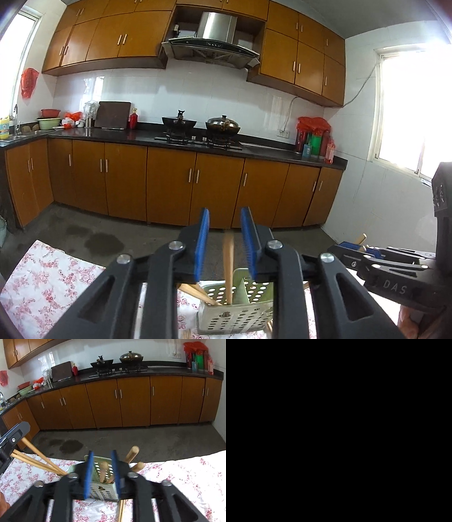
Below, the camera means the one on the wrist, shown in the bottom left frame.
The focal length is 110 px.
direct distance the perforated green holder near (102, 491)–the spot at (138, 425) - 135 centimeters.
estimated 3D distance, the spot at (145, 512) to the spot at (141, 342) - 188 centimeters.
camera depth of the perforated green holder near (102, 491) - 23 centimeters.
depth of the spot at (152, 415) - 140 centimeters.
